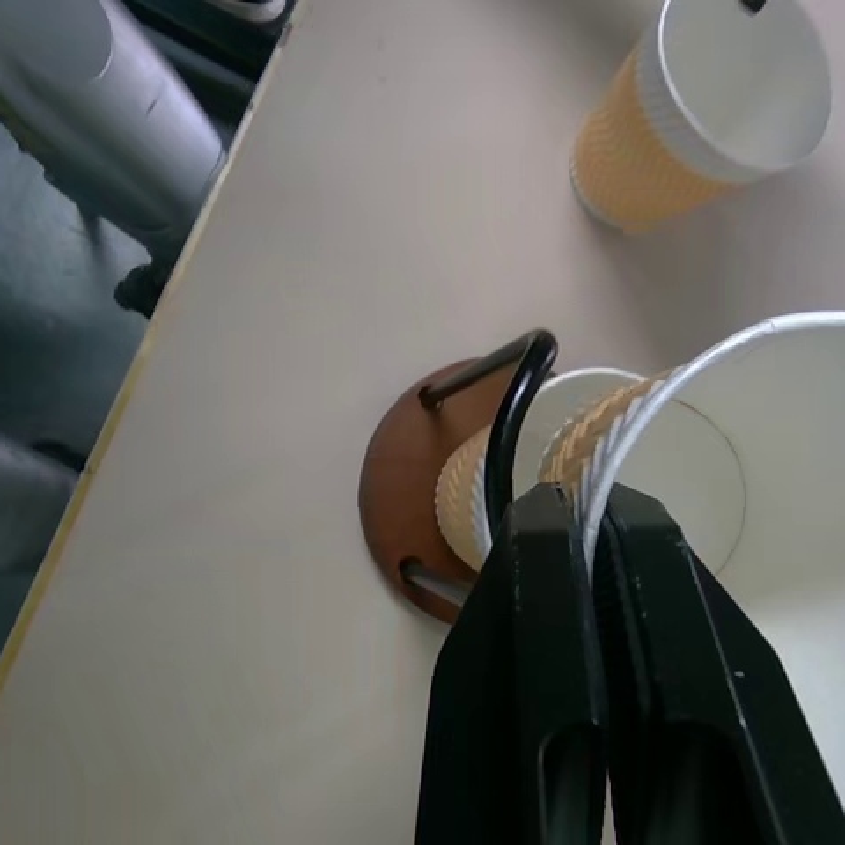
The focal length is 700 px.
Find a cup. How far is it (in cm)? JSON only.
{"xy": [673, 97], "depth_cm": 21.8}
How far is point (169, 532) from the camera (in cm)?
22.5
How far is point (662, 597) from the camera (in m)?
0.067
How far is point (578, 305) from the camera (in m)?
0.288
